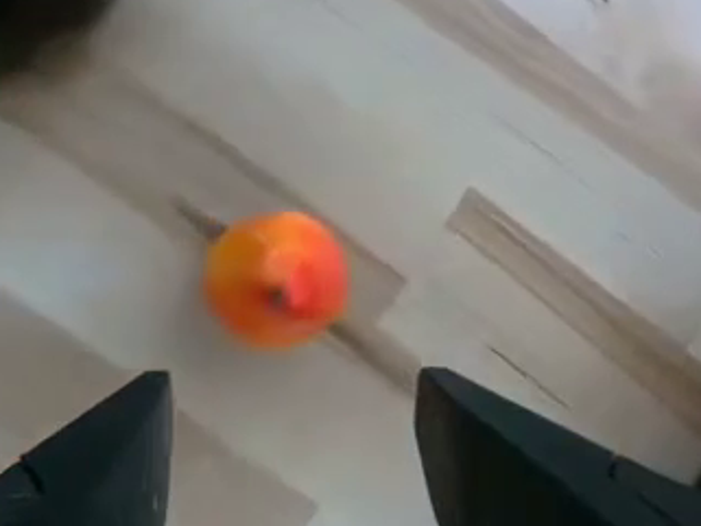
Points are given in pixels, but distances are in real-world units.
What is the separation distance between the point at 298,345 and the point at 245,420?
0.022 metres

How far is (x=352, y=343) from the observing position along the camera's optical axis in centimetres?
17.7

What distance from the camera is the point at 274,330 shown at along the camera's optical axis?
15.2 centimetres

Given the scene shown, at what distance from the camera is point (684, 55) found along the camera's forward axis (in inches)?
7.90

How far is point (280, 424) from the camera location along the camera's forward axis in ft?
0.564

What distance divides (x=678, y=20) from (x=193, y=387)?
0.156 m

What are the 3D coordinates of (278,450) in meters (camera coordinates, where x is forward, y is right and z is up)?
(0.172, -0.018, -0.046)

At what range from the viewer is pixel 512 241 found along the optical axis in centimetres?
18.8

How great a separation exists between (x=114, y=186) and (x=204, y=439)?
0.211 ft

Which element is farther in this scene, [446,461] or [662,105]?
[662,105]

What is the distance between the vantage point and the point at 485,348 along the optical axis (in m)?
0.186

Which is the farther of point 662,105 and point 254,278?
point 662,105

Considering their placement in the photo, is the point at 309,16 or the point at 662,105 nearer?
the point at 309,16

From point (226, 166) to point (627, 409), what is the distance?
0.395 ft

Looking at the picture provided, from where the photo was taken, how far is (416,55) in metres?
0.182

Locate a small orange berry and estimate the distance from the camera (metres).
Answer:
(274, 278), 0.145 metres

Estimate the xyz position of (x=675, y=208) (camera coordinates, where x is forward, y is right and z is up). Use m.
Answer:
(0.199, 0.083, 0.014)

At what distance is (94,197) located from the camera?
0.162m
